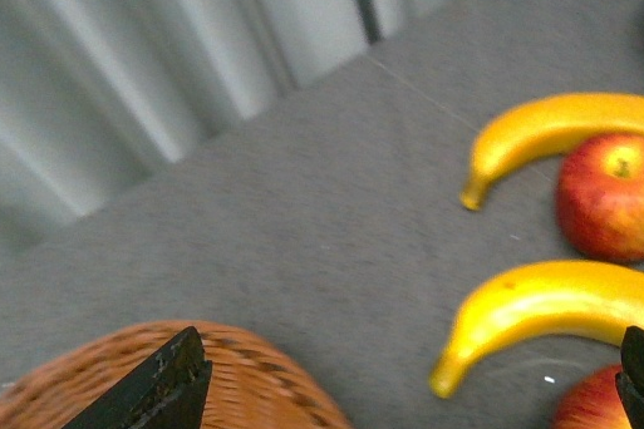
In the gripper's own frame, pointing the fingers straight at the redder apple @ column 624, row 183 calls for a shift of 5.2 in to the right and 1.6 in down.
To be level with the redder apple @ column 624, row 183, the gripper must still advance 6.3 in.
